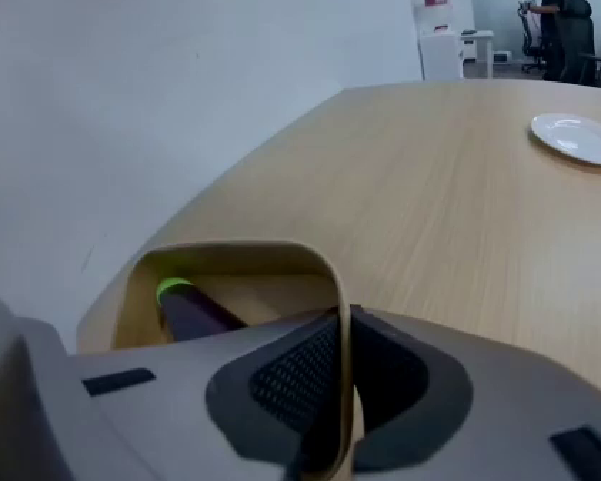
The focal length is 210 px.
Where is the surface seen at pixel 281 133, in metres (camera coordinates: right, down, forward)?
(-0.056, -0.266, 0.506)

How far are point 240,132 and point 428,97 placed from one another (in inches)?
17.29

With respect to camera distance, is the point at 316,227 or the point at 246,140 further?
the point at 246,140

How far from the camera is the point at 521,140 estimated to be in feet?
0.55

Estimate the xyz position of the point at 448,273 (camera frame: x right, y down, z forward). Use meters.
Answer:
(0.110, 0.030, 0.140)

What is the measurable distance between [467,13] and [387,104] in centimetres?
424.4

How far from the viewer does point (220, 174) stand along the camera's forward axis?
0.46 metres

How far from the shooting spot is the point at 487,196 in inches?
6.16

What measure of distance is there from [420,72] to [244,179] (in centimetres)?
152.8

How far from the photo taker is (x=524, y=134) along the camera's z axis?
0.17 m

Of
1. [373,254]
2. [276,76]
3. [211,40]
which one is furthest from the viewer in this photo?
[276,76]

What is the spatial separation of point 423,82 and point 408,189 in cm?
48.8

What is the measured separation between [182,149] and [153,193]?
3.96 inches

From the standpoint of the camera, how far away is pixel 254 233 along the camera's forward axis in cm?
27.5

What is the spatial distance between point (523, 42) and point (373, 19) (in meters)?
3.94

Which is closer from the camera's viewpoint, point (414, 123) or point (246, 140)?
point (414, 123)

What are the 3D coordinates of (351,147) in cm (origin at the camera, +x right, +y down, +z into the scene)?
(8.0, -14.9, 31.8)

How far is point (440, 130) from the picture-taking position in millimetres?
251

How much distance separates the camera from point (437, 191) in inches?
7.45

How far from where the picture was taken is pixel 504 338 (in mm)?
96

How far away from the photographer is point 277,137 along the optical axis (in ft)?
1.62

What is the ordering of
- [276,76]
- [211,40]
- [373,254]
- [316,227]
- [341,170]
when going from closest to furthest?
[373,254] < [316,227] < [341,170] < [211,40] < [276,76]

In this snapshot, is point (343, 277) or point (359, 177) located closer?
point (343, 277)
